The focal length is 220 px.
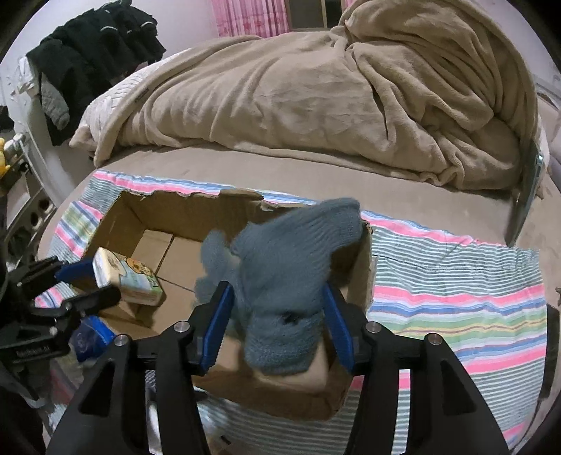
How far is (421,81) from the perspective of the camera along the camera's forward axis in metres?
0.22

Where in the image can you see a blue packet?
[89,336]

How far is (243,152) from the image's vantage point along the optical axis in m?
0.40

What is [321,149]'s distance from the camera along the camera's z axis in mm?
350

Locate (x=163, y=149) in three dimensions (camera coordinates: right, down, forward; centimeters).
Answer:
(-29.2, -20.5, 47.1)

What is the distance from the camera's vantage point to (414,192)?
29.4 cm

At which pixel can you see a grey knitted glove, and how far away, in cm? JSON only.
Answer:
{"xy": [291, 277], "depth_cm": 10.6}

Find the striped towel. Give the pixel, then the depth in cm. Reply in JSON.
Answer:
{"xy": [456, 298], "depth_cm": 15.6}

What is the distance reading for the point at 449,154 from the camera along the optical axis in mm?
255

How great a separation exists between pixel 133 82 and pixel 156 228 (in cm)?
53.0

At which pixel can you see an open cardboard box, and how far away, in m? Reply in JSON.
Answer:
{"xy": [133, 217], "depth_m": 0.220}

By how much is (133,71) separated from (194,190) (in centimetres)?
171.5

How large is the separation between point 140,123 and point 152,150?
8.5cm

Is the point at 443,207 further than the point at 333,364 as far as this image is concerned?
Yes

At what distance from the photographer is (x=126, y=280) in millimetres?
151

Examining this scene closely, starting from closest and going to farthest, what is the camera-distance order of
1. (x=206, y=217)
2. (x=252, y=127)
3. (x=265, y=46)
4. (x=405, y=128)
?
(x=206, y=217) < (x=405, y=128) < (x=252, y=127) < (x=265, y=46)

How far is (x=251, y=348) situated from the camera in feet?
0.38

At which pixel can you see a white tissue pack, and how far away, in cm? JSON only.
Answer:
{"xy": [126, 280], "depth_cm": 15.1}

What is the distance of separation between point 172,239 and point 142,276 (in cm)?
6.8

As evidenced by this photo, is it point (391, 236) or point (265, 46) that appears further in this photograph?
point (265, 46)

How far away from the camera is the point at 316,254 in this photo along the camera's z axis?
0.358 ft

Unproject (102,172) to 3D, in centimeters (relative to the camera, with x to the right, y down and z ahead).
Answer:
(-34.3, -11.3, 31.1)

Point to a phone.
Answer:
(526, 196)
